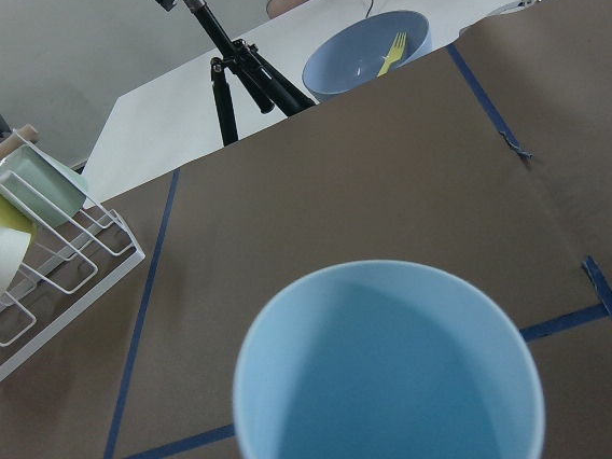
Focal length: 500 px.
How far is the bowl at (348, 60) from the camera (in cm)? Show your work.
Actual size ≈ 19.3 cm
Edges: (303, 79), (427, 21)
Size in pixels = √((427 − 303)² + (79 − 21)²) = 137 px
Depth = focal length × actual size / size in pixels = 500 × 19.3 / 137 = 70.4 cm
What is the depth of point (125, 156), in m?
1.04
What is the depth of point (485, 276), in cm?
37.4
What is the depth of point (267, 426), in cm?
17.7
